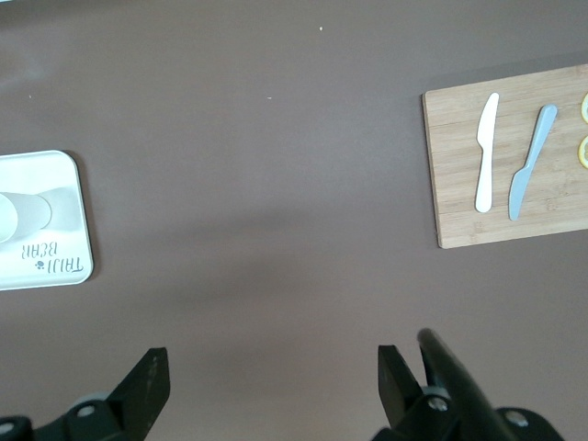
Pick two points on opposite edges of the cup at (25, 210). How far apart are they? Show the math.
True size ≈ 6.3 cm
Edges: (25, 194), (25, 235)
Apparent size = 235 − 194 = 41 px
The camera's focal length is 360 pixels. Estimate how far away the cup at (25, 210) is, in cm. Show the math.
Distance from the camera = focal length × true size / apparent size = 360 × 6.3 / 41 = 55.3 cm
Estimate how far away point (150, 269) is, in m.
0.59
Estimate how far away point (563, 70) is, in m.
0.51
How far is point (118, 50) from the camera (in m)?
0.55
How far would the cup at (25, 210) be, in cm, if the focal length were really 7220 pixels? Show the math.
Distance from the camera = focal length × true size / apparent size = 7220 × 6.3 / 41 = 1109.4 cm
